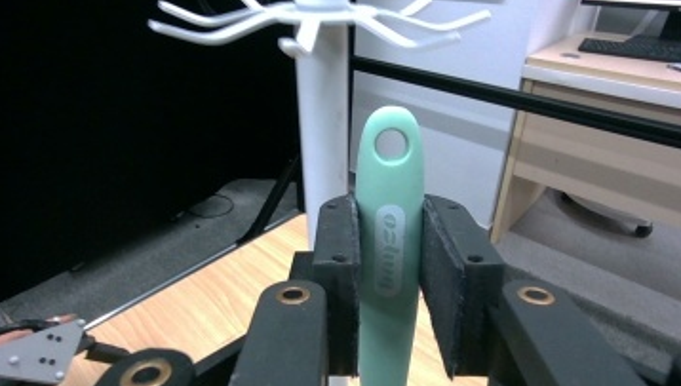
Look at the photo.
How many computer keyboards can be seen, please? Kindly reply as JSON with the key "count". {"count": 1}
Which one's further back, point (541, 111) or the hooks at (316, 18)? Point (541, 111).
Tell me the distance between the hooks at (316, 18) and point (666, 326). 1.7 m.
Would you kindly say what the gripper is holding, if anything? A mint-green handle with a hole
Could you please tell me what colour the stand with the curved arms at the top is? The stand with the curved arms is white.
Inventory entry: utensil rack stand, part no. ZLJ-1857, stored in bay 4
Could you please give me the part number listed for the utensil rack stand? ZLJ-1857
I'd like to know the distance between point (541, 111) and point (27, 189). 1.5 m.
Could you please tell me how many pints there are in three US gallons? 24 pints
